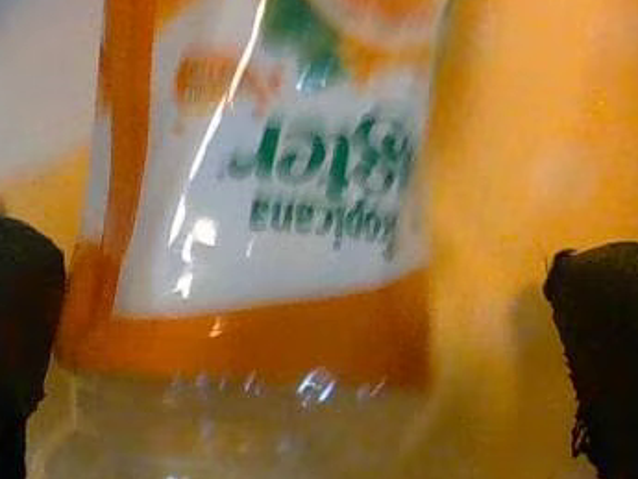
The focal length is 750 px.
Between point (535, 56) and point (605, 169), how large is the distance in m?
0.02

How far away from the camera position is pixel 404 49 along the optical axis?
0.10 metres

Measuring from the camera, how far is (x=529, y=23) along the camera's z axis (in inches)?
5.05

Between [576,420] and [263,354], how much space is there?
0.152 ft

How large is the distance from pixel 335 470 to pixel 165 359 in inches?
0.94

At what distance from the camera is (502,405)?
111mm

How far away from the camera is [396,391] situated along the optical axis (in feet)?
0.32

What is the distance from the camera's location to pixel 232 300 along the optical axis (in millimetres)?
89

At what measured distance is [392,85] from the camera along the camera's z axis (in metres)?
0.09

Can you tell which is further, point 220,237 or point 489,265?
point 489,265

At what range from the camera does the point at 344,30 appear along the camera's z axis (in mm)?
90

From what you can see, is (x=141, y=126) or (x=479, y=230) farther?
(x=479, y=230)

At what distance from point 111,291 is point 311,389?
0.086 ft

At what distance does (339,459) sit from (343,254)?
0.079 feet

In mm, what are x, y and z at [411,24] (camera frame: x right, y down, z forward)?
(12, -27, 95)

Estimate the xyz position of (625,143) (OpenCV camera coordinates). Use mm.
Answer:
(49, -15, 124)

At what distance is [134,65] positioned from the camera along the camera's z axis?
88 millimetres

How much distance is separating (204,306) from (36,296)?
2.1 cm

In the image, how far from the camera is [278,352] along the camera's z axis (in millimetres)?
90

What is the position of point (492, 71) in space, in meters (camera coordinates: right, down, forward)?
(0.029, -0.028, 0.127)

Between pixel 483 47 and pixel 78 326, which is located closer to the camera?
pixel 78 326
